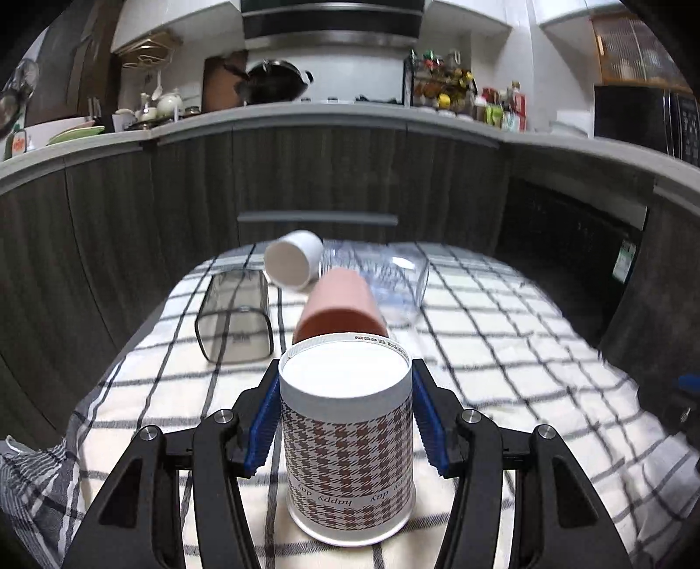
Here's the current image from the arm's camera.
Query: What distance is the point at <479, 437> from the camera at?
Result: 6.6 centimeters.
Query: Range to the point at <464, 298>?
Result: 35.1 centimeters.
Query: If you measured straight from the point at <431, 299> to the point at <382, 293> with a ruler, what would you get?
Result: 7.2 centimeters.
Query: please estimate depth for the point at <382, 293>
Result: 33.2 centimeters.
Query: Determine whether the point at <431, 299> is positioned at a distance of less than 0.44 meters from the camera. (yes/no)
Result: Yes.
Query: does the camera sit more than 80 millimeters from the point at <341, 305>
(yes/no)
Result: Yes.
